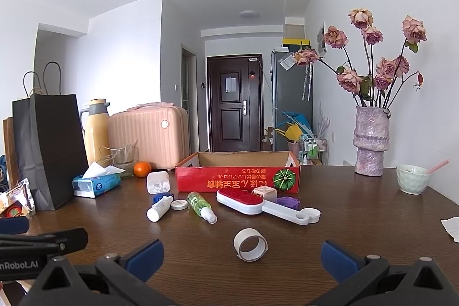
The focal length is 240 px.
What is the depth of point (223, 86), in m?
4.80
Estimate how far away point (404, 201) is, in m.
0.53
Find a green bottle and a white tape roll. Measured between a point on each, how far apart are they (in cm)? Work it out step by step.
Green bottle: at (200, 205), depth ~ 48.8 cm
White tape roll: at (255, 253), depth ~ 34.7 cm
Offset across the image ~ 12.2 cm
Depth offset = 48.8 - 34.7 = 14.1 cm
Total distance = sqrt(offset across the image**2 + depth offset**2) = sqrt(12.2**2 + 14.1**2) = 18.6 cm
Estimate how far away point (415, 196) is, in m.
0.56
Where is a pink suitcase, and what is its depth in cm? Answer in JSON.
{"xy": [158, 126], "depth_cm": 80.7}
